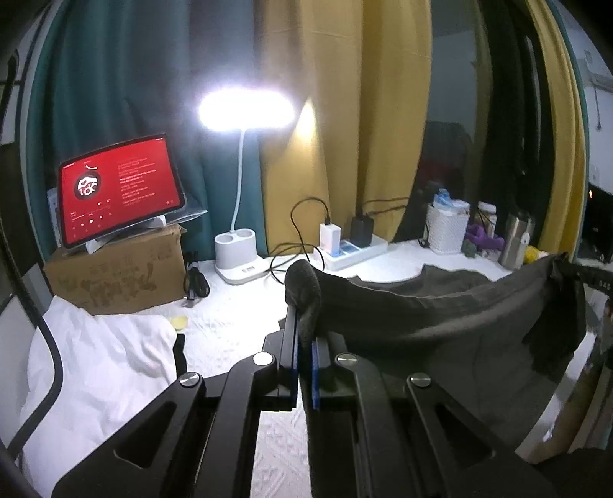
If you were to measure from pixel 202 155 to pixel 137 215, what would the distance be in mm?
164

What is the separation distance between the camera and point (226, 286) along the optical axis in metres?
0.431

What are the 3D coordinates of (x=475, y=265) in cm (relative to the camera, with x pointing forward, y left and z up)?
(50.2, -44.9, -2.9)

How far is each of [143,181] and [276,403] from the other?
1.358 ft

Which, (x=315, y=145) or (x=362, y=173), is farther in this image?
(x=362, y=173)

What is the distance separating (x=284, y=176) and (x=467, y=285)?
1.445ft

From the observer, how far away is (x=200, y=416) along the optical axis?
0.057m

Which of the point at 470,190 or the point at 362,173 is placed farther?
the point at 470,190

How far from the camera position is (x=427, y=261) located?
0.532m

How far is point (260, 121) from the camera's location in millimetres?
350

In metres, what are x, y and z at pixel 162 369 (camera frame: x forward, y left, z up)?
(0.221, 0.173, -0.140)

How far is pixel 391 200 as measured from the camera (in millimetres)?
539

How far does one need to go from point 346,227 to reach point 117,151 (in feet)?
1.748

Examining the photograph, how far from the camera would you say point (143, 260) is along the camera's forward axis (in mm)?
312

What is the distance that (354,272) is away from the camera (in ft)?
1.616

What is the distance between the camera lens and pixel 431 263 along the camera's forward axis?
520 millimetres

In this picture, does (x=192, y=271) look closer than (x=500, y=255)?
Yes
